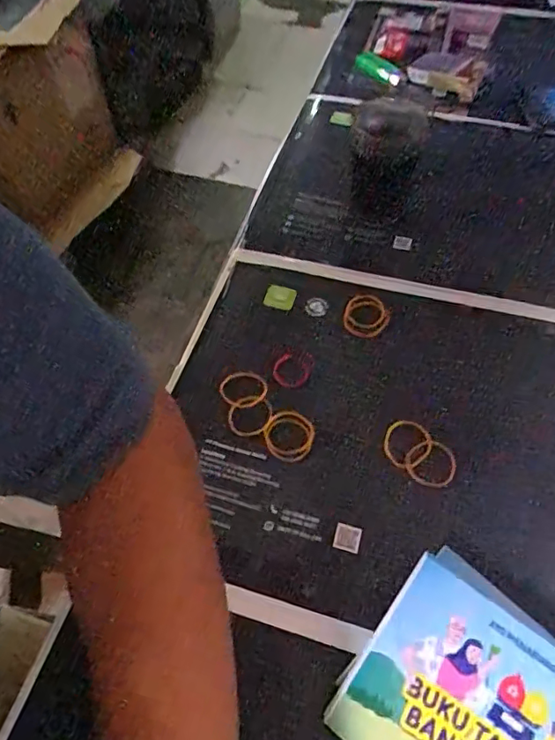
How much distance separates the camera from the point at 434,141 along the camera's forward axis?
0.60 meters

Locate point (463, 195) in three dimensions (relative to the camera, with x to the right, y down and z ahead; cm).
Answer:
(24.7, -23.1, 67.7)

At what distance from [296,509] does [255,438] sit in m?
0.06

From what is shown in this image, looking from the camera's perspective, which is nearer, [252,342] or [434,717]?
[434,717]

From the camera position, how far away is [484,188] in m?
0.65

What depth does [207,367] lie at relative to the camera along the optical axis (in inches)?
16.07

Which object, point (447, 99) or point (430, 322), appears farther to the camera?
point (447, 99)

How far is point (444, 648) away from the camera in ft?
0.94

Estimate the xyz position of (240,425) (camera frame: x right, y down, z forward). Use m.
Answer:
(-0.028, 0.041, 0.378)

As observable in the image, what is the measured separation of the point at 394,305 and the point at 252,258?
0.14 m

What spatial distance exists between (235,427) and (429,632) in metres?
0.18

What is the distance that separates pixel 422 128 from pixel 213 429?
1.557 feet

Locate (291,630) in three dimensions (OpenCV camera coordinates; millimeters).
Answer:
(8, 156, 306)

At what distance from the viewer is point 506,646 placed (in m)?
0.28

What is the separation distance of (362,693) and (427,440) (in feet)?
0.54

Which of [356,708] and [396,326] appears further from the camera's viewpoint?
[396,326]

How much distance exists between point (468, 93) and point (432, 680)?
602mm

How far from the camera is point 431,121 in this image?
0.60 m

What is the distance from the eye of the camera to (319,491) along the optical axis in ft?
1.15

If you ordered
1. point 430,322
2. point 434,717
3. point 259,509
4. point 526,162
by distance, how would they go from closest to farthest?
point 434,717 < point 259,509 < point 430,322 < point 526,162

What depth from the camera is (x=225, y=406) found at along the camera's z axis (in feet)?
1.28

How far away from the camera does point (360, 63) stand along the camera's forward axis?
0.61m

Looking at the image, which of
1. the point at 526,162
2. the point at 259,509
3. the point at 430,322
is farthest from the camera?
the point at 526,162
